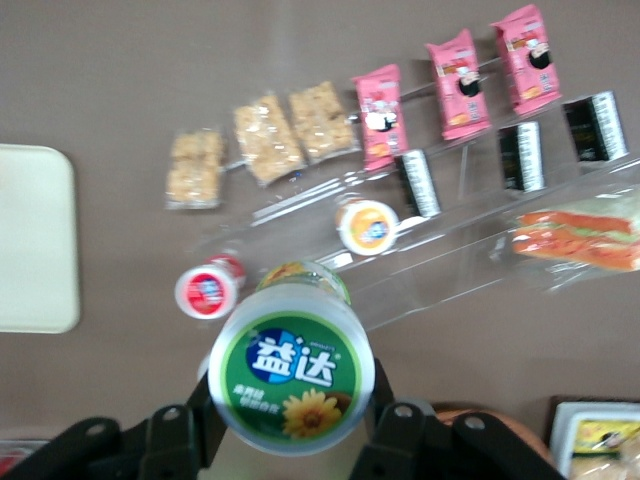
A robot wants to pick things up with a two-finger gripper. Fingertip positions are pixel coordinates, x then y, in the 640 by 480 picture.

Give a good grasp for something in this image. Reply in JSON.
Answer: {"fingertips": [[391, 191], [434, 177]]}

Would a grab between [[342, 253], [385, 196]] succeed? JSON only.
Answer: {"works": true}

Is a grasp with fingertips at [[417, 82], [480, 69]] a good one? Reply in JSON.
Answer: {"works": true}

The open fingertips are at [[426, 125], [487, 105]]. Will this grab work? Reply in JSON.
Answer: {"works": true}

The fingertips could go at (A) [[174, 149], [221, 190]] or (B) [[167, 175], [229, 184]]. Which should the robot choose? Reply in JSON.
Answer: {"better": "B", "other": "finger_hits_object"}

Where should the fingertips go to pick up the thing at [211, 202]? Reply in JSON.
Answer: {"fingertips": [[167, 168], [228, 170]]}

